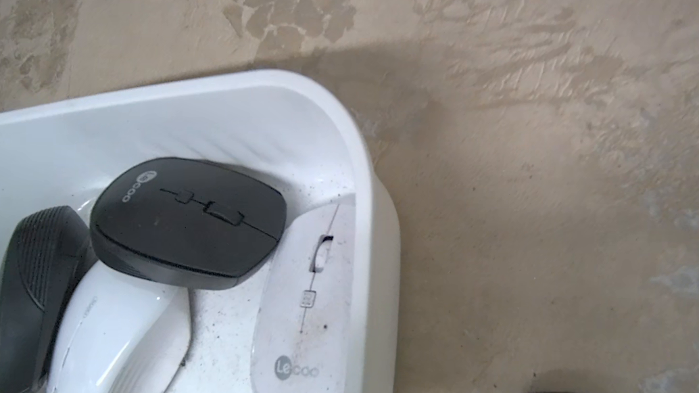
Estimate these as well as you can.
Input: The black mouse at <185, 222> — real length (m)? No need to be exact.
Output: Best guess, 0.09 m.
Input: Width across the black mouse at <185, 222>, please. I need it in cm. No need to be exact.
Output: Around 6 cm, I'd say.
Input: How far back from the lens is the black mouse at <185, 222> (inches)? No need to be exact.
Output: I'd say 8 in.
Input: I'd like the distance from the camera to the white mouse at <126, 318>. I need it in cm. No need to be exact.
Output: It's roughly 22 cm from the lens.
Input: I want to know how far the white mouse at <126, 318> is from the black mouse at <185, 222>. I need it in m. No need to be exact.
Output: About 0.06 m, straight-line.
